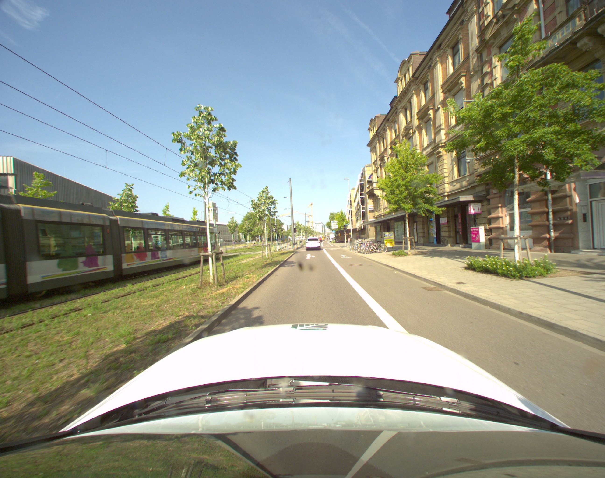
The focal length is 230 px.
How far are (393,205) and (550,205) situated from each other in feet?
23.3

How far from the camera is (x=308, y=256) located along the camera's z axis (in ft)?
60.4

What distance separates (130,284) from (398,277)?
10512mm

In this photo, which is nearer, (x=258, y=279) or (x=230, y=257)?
(x=258, y=279)

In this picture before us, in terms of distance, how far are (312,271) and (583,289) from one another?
781cm

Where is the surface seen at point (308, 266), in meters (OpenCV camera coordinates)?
(0.10, 1.52, 12.11)

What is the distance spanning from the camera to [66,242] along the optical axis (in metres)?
8.08

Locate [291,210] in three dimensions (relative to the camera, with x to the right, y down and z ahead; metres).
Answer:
(-2.10, -3.67, 31.23)

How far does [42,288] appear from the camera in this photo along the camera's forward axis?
284 inches

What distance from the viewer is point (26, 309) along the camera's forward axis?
245 inches

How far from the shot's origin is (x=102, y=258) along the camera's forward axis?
9.41 meters

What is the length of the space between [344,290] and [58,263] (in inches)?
385

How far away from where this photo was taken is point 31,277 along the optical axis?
6956 mm

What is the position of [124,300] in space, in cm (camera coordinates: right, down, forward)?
(-532, 179, 659)

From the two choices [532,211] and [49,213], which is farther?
[532,211]

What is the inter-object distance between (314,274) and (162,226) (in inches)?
396

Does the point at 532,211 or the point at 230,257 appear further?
the point at 230,257

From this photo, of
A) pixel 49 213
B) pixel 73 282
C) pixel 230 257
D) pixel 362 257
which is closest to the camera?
pixel 49 213

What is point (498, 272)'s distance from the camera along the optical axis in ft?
23.0

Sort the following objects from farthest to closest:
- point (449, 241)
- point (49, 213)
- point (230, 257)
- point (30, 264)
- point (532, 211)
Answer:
point (230, 257)
point (449, 241)
point (532, 211)
point (49, 213)
point (30, 264)

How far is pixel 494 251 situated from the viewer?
12.6 metres

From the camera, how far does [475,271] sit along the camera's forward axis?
7862mm

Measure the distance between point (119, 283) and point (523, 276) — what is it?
14744mm
